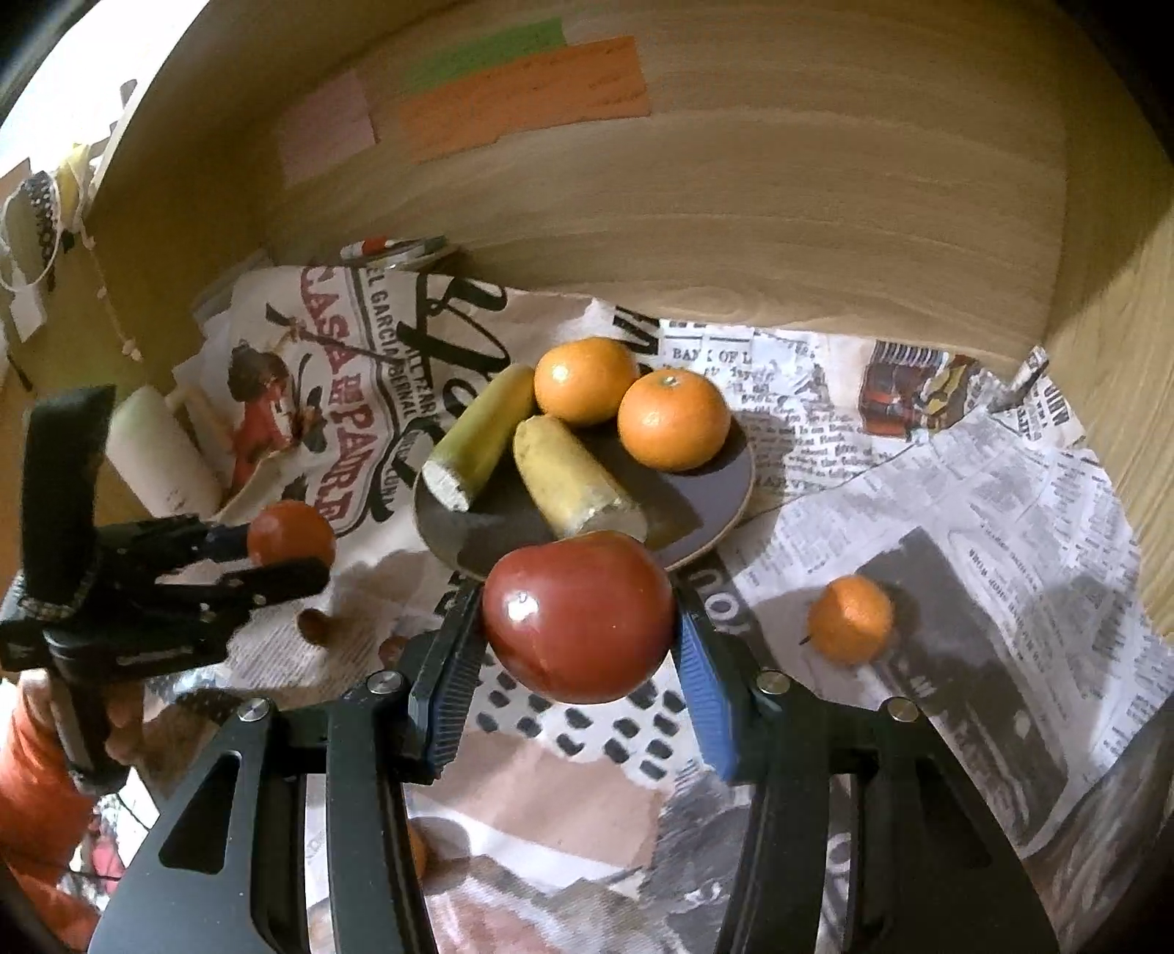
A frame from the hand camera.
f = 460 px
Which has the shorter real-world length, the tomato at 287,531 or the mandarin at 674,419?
The tomato
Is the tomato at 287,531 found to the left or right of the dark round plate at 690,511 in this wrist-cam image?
Left
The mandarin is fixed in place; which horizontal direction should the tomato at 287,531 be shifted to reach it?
Right
